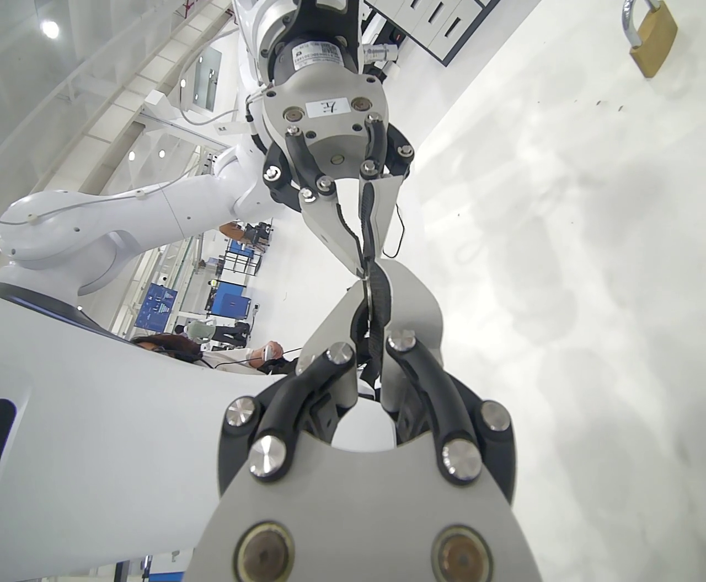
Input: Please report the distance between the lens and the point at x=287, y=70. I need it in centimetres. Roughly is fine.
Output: 15 centimetres.
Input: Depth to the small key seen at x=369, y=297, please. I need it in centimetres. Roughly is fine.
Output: 12 centimetres.
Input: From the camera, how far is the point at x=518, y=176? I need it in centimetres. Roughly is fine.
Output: 28 centimetres.
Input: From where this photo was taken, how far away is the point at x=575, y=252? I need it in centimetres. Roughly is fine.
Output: 21 centimetres.
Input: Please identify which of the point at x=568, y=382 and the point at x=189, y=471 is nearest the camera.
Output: The point at x=568, y=382.
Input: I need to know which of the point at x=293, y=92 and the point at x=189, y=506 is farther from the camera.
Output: The point at x=189, y=506.
